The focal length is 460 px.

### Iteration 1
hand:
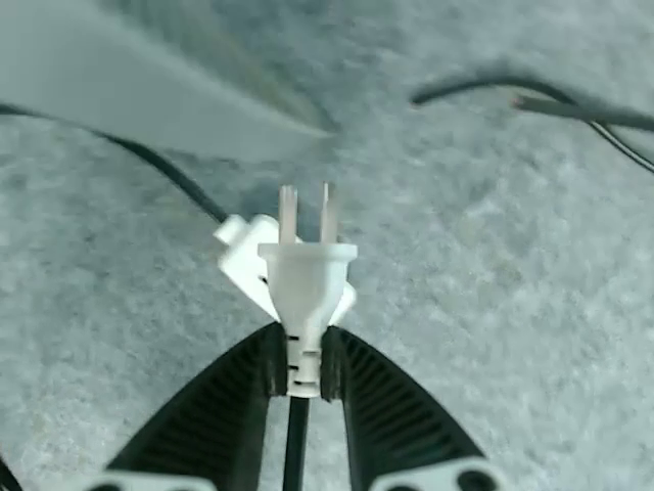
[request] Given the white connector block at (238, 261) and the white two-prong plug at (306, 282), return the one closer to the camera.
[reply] white two-prong plug
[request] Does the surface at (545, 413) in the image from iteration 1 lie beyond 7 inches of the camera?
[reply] Yep
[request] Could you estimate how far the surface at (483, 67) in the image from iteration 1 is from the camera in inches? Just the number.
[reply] 7.5

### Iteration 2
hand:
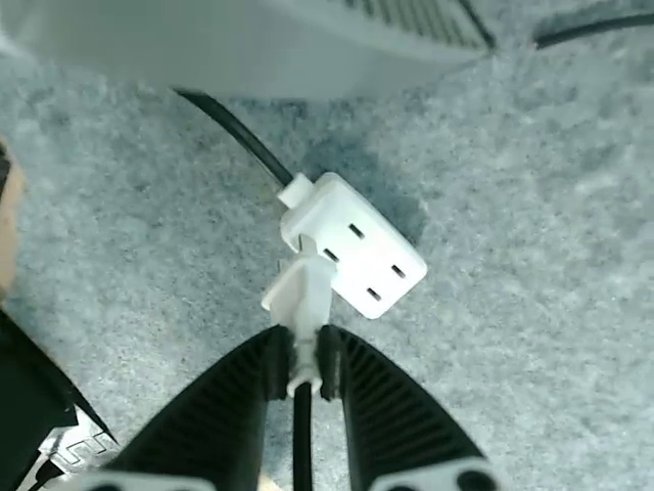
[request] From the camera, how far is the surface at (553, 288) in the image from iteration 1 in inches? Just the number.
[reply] 8.3
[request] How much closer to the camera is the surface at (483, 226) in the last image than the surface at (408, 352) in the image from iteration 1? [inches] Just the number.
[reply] 1.4

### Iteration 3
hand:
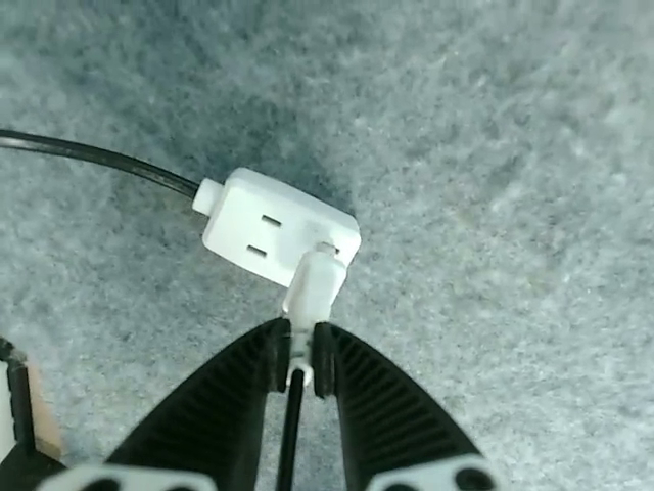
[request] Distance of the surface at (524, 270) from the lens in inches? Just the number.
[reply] 6.8
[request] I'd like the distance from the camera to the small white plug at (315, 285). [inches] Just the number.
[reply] 5.1
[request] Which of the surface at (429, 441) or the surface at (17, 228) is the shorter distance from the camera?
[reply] surface at (429, 441)
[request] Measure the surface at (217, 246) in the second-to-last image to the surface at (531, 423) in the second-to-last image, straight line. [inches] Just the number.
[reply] 6.5
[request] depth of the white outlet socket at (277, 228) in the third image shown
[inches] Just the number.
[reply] 5.9
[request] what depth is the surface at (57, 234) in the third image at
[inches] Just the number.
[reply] 6.7
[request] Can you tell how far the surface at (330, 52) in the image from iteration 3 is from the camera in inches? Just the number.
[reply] 5.6
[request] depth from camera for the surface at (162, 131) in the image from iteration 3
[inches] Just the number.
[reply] 6.0
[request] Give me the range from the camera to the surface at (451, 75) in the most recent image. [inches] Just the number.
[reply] 5.6
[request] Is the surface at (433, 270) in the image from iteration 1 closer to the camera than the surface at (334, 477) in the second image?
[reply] Yep
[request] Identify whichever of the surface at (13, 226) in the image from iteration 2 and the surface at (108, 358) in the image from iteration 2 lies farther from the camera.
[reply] surface at (108, 358) in the image from iteration 2
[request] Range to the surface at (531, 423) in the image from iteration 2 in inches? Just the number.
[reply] 8.5
